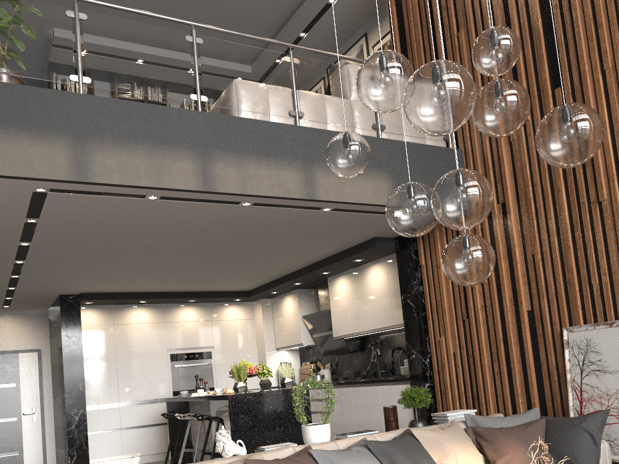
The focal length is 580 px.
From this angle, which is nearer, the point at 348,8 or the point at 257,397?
the point at 257,397

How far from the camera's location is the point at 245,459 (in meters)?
3.24

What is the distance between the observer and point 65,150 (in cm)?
385

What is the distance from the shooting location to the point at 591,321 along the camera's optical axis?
4.41 m

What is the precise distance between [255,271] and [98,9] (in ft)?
12.2

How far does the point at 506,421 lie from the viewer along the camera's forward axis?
13.9ft

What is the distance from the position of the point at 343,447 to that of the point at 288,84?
9.55 feet

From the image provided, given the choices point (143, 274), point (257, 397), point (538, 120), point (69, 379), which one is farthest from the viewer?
point (69, 379)

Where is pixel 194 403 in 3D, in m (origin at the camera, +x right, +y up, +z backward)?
(-1.50, -2.22, -7.33)

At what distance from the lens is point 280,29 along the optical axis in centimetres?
842

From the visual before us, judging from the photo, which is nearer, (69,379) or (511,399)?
(511,399)

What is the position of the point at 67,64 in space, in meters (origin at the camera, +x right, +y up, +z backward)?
(-1.62, 1.10, -4.09)

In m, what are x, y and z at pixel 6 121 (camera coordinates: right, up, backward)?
(-1.87, 0.67, -3.72)

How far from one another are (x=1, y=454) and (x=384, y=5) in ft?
26.3

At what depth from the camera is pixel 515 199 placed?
5.13 meters

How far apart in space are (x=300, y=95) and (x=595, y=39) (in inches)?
88.6

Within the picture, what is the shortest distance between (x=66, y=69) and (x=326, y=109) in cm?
204

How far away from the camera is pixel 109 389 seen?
26.1ft

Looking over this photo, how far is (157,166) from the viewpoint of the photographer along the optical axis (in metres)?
4.13

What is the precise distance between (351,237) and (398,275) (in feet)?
2.13

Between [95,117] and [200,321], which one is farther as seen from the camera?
[200,321]

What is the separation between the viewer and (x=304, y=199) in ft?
15.3

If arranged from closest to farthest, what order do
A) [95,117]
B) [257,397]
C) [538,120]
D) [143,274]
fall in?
[95,117] < [538,120] < [257,397] < [143,274]
